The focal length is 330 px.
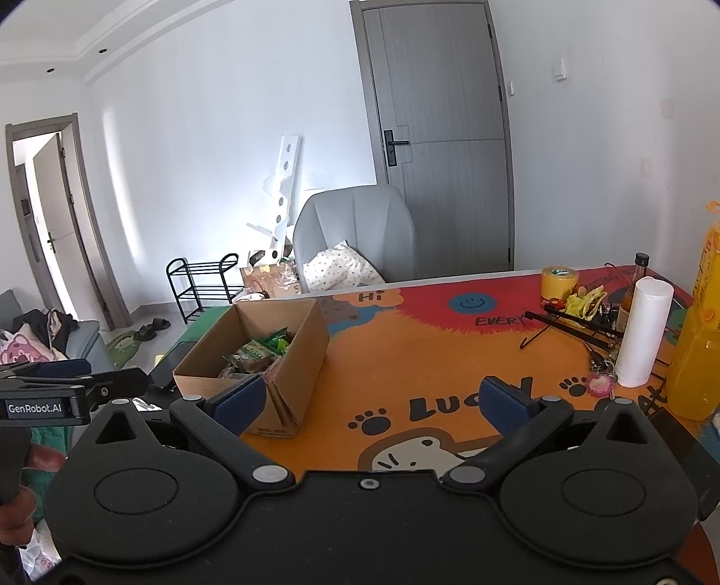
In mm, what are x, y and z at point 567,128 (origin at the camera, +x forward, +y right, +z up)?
(1091, 822, 703)

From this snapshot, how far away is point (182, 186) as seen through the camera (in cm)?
218.3

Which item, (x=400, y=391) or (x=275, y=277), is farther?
(x=275, y=277)

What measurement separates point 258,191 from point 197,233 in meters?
0.637

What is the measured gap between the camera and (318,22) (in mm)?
1629

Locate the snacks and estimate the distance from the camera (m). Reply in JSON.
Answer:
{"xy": [258, 351], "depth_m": 0.493}

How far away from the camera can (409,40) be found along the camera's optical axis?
164.8 centimetres

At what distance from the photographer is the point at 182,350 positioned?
2.031ft

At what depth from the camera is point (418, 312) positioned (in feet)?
2.162

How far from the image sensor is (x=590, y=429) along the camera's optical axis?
7.1 centimetres

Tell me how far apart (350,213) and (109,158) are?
8.141 ft

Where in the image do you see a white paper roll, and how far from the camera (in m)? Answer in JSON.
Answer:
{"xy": [643, 333], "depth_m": 0.325}

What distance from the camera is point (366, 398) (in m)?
0.458

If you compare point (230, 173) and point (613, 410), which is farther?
point (230, 173)

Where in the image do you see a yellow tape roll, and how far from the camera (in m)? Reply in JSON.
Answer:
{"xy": [559, 283], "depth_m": 0.588}

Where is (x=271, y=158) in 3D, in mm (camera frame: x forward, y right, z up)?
(2057, -662, 930)

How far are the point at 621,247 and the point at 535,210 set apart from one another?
2.861ft

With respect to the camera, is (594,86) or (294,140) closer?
(594,86)

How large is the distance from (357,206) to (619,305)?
1.040 m

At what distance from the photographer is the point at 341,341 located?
602mm

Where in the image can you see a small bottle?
(632, 288)
